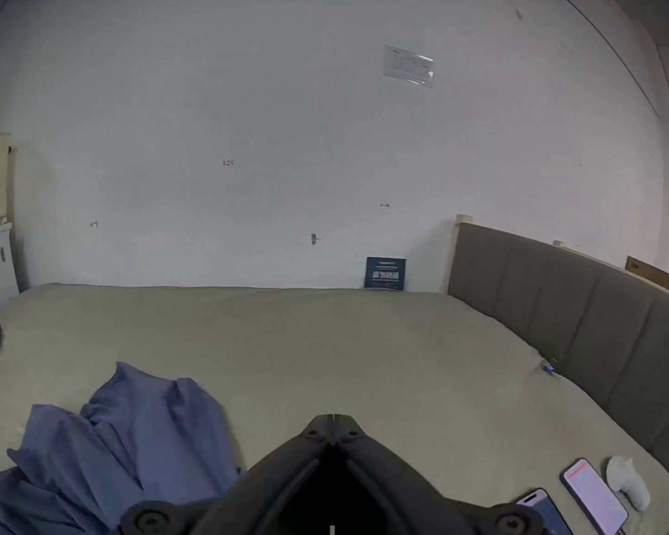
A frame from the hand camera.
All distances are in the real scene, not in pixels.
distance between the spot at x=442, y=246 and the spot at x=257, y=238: 794 mm.
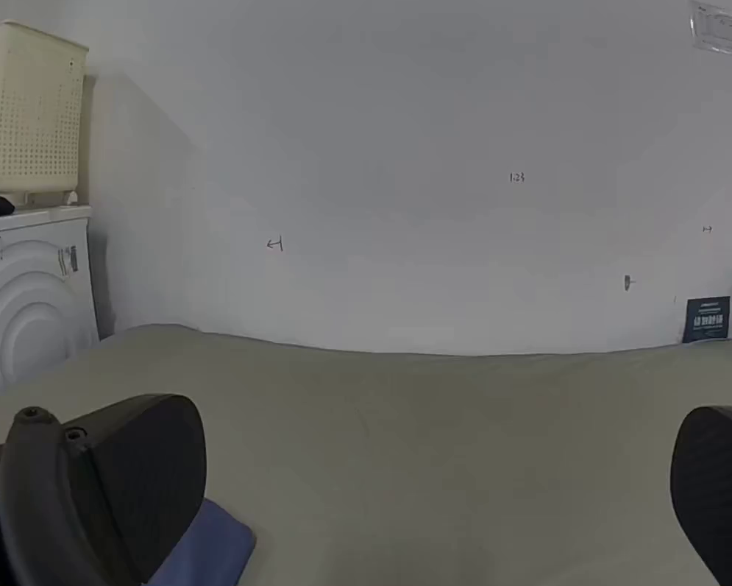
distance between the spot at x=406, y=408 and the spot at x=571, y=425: 317 mm.
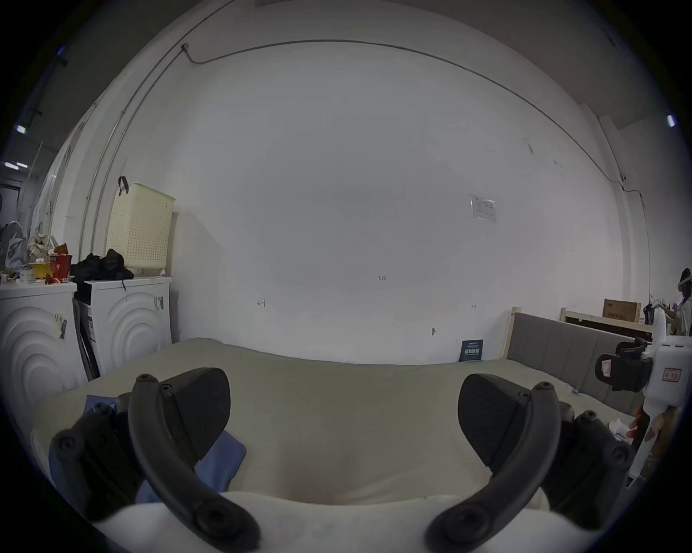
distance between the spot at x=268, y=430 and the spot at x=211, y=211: 1194 mm.
